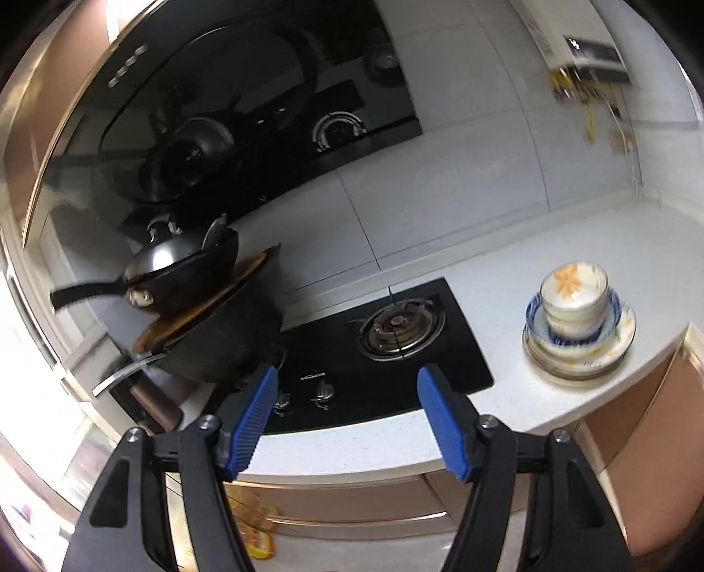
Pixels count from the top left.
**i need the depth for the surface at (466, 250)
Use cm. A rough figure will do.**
Roughly 73 cm from the viewpoint.

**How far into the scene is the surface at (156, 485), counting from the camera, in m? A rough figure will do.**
Depth: 0.05 m.

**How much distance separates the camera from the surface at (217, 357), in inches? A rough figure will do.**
The camera is 19 in from the surface at (217, 357).

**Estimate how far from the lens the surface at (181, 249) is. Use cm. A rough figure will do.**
Around 46 cm.

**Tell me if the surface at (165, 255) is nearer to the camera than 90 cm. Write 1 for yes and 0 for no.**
1

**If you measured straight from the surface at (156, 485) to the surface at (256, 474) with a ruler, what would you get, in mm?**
443 mm

